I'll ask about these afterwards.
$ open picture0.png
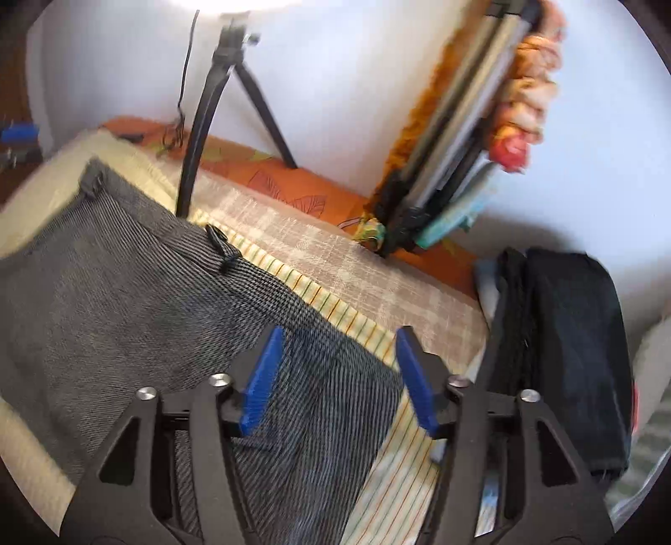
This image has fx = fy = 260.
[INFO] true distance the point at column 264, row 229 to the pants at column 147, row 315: 13.2 cm
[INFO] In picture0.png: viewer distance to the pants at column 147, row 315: 14.6 cm
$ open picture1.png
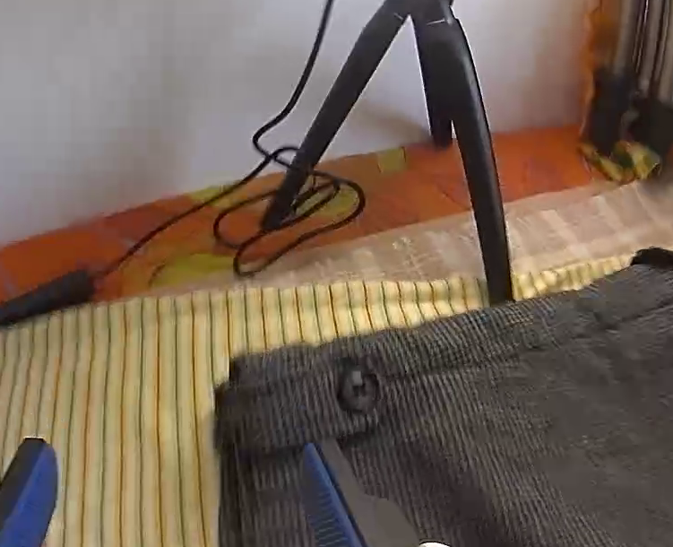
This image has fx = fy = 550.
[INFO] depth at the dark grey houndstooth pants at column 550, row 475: 20.3 cm
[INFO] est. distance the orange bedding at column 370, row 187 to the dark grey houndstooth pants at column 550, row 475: 22.3 cm
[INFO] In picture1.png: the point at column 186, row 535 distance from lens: 20.2 cm
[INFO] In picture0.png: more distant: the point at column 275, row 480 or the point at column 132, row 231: the point at column 132, row 231
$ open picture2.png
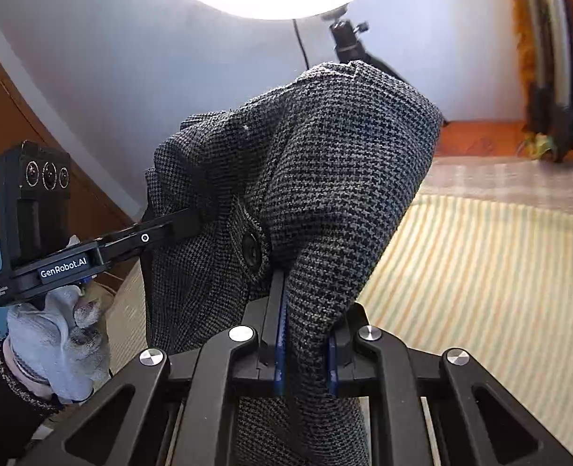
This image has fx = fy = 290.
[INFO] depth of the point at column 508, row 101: 25.0 cm
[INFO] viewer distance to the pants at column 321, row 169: 9.3 cm
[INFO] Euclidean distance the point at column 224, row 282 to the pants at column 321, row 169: 7.3 cm
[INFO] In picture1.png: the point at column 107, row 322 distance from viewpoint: 27.7 cm
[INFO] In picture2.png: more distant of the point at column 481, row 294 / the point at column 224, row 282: the point at column 481, row 294
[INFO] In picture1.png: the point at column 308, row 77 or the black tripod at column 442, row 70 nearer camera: the black tripod at column 442, row 70
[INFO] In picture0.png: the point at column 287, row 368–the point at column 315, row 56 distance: 27.1 cm
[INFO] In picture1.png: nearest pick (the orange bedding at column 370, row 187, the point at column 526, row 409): the point at column 526, row 409
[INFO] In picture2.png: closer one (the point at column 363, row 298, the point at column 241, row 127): the point at column 241, row 127
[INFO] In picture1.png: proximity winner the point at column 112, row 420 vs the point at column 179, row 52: the point at column 112, row 420
